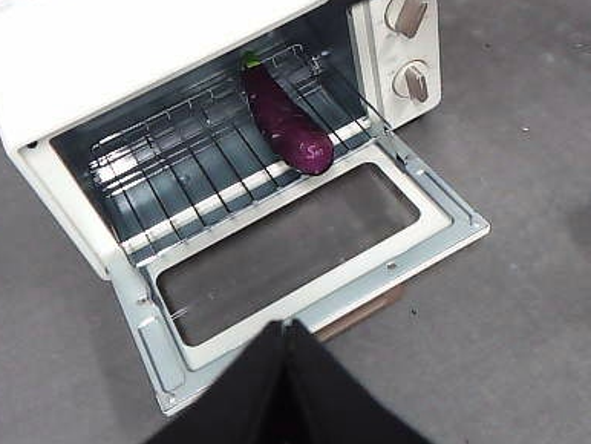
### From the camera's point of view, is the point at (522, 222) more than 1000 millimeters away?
No.

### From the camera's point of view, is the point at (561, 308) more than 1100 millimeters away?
No.

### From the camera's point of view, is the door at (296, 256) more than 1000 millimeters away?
No.

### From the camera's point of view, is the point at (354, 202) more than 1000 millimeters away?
No.

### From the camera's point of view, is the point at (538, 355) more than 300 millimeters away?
Yes.

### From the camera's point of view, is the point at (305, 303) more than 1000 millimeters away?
No.

